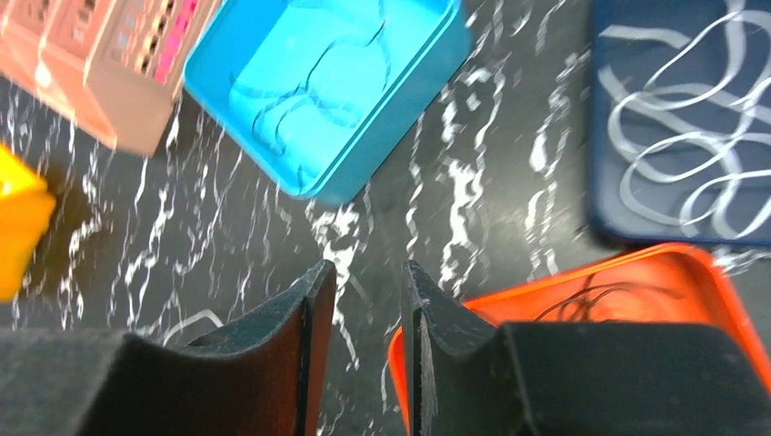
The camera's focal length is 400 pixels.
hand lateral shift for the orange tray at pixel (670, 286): right by 18.5 cm
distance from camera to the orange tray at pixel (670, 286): 24.2 cm
